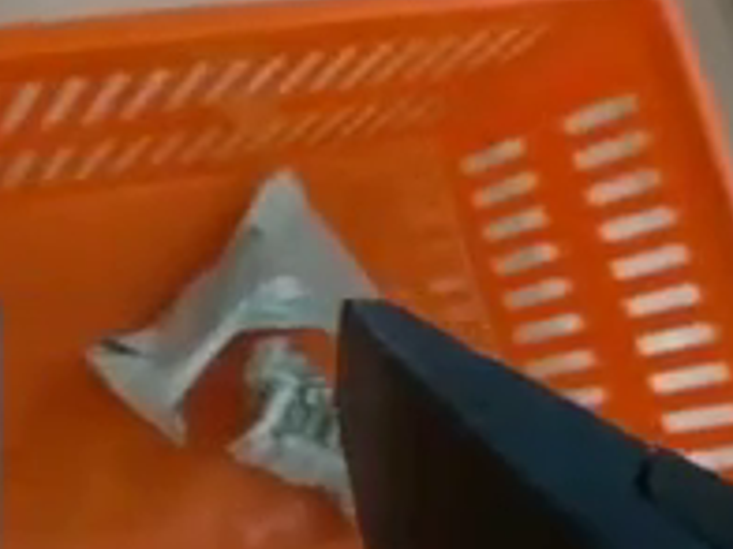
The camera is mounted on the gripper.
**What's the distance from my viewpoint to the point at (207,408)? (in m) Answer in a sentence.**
From the viewpoint of this photo, the point at (207,408) is 0.219 m away.

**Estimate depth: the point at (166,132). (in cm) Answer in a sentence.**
The z-distance from the camera to the point at (166,132) is 20.3 cm.

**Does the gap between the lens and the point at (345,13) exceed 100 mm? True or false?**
True.

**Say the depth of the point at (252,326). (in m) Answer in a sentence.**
Measured from the camera, the point at (252,326) is 0.220 m away.

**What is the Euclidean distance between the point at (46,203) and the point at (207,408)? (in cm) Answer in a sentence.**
The direct distance between the point at (46,203) and the point at (207,408) works out to 4.6 cm.

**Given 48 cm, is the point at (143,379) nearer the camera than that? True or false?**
True.

